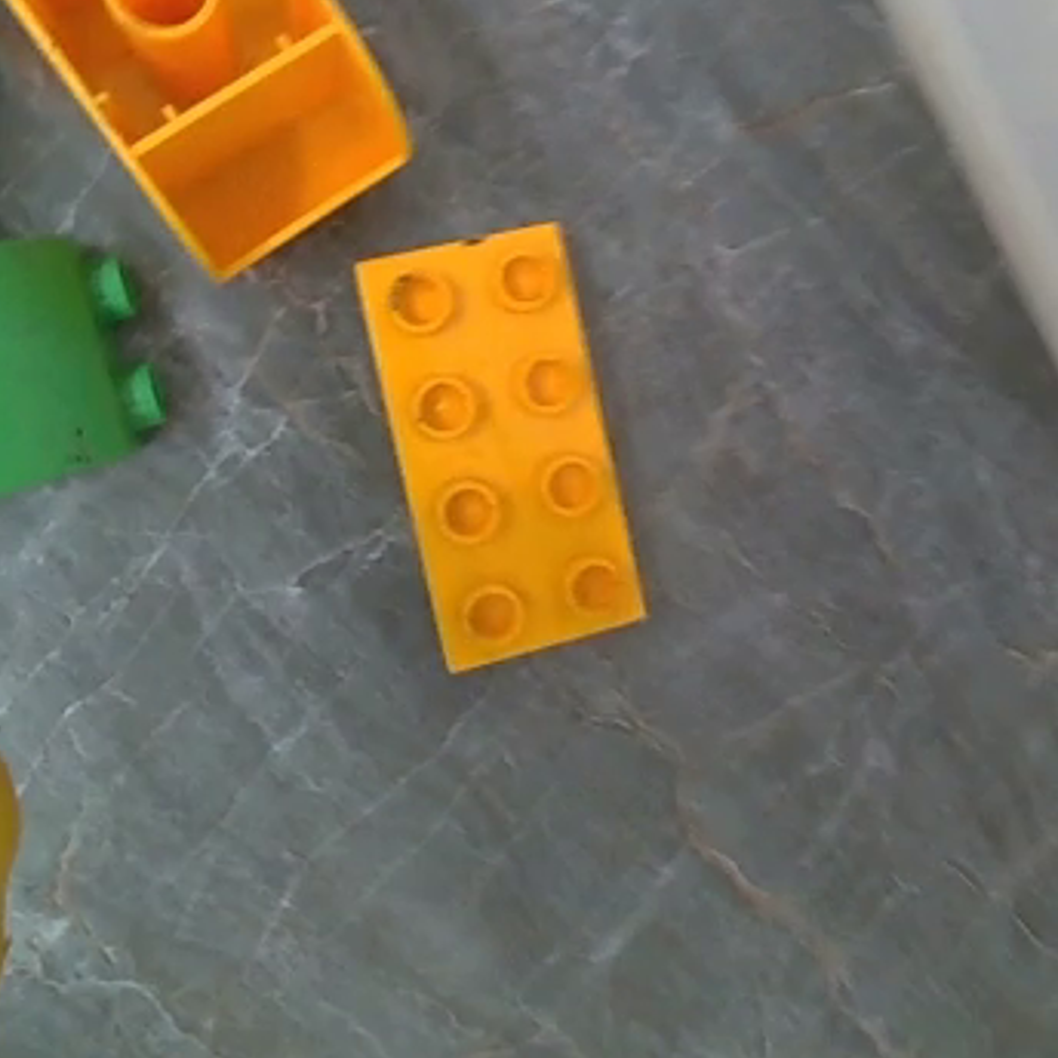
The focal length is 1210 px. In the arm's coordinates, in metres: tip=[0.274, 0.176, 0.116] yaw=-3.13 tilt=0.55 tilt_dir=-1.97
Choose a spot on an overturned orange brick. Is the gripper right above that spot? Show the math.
Overturned orange brick: pixel (173, 16)
Where the gripper would land: (476, 621)
Error right in the image ≈ -0.042 m
Error up in the image ≈ 0.080 m
Image right, in the arm's axes = (cos(yaw), sin(yaw)) = (cos(-3.13), sin(-3.13)) = (-1.000, -0.012)
Image up, in the arm's axes = (-sin(yaw), cos(yaw)) = (0.012, -1.000)
Move = error right × image right + error up × image up = -0.042 × (-1.000, -0.012) + 0.080 × (0.012, -1.000) = (0.043, -0.079) m
Target = tip + move = (0.274, 0.176) + (0.043, -0.079) = (0.317, 0.097) m
Length of the move = √(0.043² + (-0.079)²) = 0.090 m
Lined up (within 0.02 m)? 0.090 ≥ 0.02, so no
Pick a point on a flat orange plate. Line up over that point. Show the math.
Flat orange plate: pixel (502, 441)
Where the gripper would land: (476, 621)
Error right in the image ≈ 0.003 m
Error up in the image ≈ 0.027 m
Image right, in the arm's axes = (cos(yaw), sin(yaw)) = (cos(-3.13), sin(-3.13)) = (-1.000, -0.012)
Image up, in the arm's axes = (-sin(yaw), cos(yaw)) = (0.012, -1.000)
Move = error right × image right + error up × image up = 0.003 × (-1.000, -0.012) + 0.027 × (0.012, -1.000) = (-0.003, -0.027) m
Target = tip + move = (0.274, 0.176) + (-0.003, -0.027) = (0.271, 0.149) m
Length of the move = √((-0.003)² + (-0.027)²) = 0.027 m
Already lined up (within 0.02 m)? 0.027 ≥ 0.02, so no
